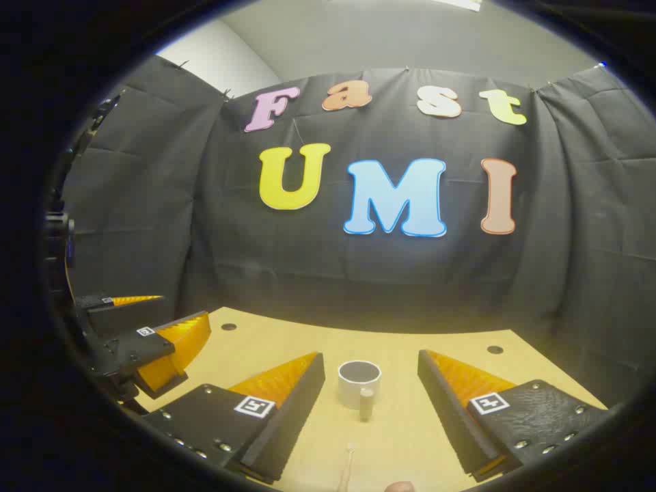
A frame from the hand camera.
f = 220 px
Depth check: which is nearer the camera, the small dark handle at (366, 403) or the point at (216, 275)? Tell me briefly.
That would be the small dark handle at (366, 403).
Between the small dark handle at (366, 403) and the point at (422, 313), what's the distance in centimeters? Tell me briefly.
Just about 53.4 cm.
Depth to the point at (354, 127), please. Report lengths in centimeters. Tell me briefly.
Its depth is about 77.7 cm.
Guess how far the point at (422, 313) is from the lens. Report lengths in centimeters. Tell me briefly.
The point at (422, 313) sits about 70.2 cm away.
